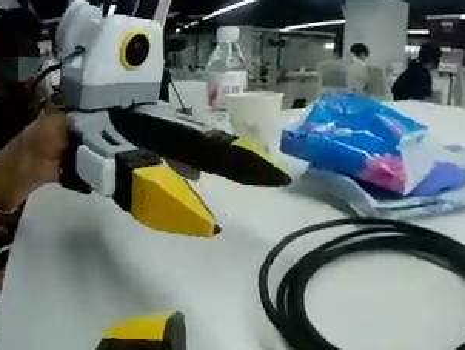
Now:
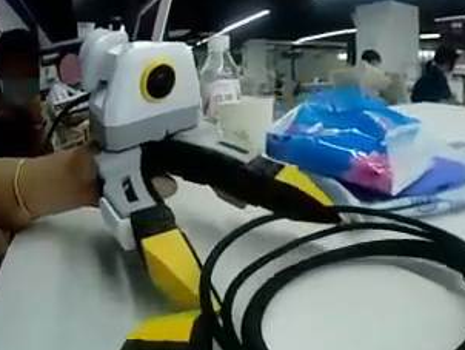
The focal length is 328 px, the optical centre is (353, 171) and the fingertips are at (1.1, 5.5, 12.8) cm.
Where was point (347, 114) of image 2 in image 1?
[358, 116]
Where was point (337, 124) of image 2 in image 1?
[350, 124]
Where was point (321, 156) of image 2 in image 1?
[336, 155]
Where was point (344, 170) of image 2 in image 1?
[358, 169]
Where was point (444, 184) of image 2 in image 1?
[446, 186]
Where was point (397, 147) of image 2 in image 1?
[408, 151]
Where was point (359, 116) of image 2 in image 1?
[371, 118]
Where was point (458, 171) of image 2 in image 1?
[456, 174]
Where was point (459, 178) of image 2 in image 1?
[458, 180]
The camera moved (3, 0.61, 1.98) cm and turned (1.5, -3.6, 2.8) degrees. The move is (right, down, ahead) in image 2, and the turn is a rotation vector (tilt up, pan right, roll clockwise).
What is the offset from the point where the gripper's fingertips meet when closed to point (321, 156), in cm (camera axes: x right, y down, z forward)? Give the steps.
Same point in image 1: (336, 155)
Lens distortion: small
Corrected for the turn = (336, 155) rotated by (-1.5, 3.6, -2.8) degrees = (356, 164)
Disparity in x = 356 - 321 = 35 px
Pixels from centre = 356 - 353 = 3 px
Depth = (focal length * move right - pixels from centre * move ahead) / disparity = (328 * 3 - 3 * 1.98) / 35 = (984 - 5.94) / 35 = 978.06 / 35 = 27.9 cm
Right of the camera = (x - centre x) * depth / focal length = (321 - 353) * 27.9 / 328 = -2.7 cm
Down from the camera = (y - centre y) * depth / focal length = (156 - 171) * 27.9 / 328 = -1.3 cm
From the fingertips = (right, down, depth) - fingertips = (-2.7, -1.3, 27.9) - (1.1, 5.5, 12.8) = (-3.8, -6.8, 15.1) cm
Is that point where the fingertips would close? no
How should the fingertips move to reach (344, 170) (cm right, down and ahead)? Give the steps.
Same point in image 1: (358, 169)
Lens distortion: small
Corrected for the turn = (358, 169) rotated by (-1.5, 3.6, -2.8) degrees = (379, 177)
Disparity in x = 379 - 344 = 35 px
Pixels from centre = 379 - 353 = 26 px
Depth = (focal length * move right - pixels from centre * move ahead) / disparity = (328 * 3 - 26 * 1.98) / 35 = (984 - 51.48) / 35 = 932.52 / 35 = 26.6 cm
Right of the camera = (x - centre x) * depth / focal length = (344 - 353) * 26.6 / 328 = -0.7 cm
Down from the camera = (y - centre y) * depth / focal length = (170 - 171) * 26.6 / 328 = -0.1 cm
From the fingertips = (right, down, depth) - fingertips = (-0.7, -0.1, 26.6) - (1.1, 5.5, 12.8) = (-1.8, -5.6, 13.8) cm
Is that point where the fingertips would close? no
